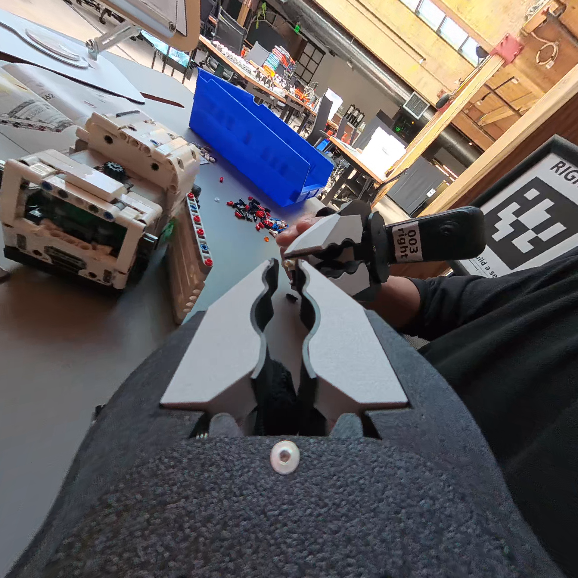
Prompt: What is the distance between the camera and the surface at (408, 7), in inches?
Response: That's 190.9 in.

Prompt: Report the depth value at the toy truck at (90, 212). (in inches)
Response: Around 6.2 in.

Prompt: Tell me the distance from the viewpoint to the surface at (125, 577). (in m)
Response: Approximately 0.036 m.

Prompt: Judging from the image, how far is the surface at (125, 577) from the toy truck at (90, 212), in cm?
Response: It comes to 18.6 cm.

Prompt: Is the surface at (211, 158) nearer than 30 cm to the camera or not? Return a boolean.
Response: False

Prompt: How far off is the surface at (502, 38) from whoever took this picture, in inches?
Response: Roughly 135.5 in.

